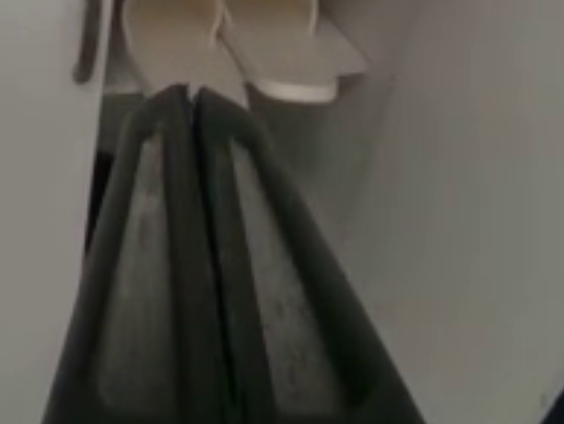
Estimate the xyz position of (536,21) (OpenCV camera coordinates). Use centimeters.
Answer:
(14.8, -11.5, 60.4)

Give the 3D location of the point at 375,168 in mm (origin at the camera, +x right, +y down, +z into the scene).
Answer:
(69, -35, 775)

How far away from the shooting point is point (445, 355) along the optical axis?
75.0 centimetres

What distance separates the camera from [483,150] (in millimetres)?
666

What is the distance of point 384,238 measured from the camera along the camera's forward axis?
2.573 ft

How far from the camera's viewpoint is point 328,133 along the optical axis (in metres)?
0.827

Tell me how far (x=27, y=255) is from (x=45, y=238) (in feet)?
0.060

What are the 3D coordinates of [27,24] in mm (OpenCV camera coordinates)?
(-143, -105, 520)

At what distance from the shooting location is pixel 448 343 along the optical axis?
74.7cm

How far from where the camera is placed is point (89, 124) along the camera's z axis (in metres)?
0.584

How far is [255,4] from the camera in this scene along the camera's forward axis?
2.418 feet

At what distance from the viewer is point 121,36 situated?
0.705m

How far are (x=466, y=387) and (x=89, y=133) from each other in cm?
34.3

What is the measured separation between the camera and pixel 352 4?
2.527 ft
